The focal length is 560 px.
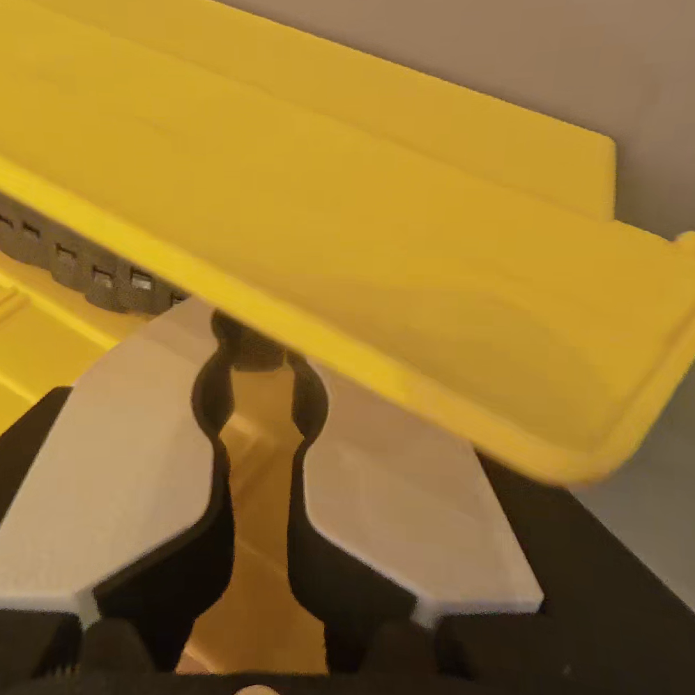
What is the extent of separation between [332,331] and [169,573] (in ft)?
0.12

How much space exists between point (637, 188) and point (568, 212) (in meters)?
0.05

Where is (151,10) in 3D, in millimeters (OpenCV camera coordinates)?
(-45, -75, 119)

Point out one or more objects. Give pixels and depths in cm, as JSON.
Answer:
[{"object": "yellow bin", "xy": [249, 174], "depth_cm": 7.4}]

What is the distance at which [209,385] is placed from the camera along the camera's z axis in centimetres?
9.6

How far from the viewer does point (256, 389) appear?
0.494ft

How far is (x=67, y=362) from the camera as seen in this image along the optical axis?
15.2 cm

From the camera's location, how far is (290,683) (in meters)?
0.05

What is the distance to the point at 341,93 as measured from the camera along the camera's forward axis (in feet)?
0.35

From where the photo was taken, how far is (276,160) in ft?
0.26

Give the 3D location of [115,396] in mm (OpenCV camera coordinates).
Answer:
(-39, 8, 87)

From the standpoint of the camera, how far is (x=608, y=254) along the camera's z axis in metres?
0.08

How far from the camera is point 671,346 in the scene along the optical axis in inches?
2.54
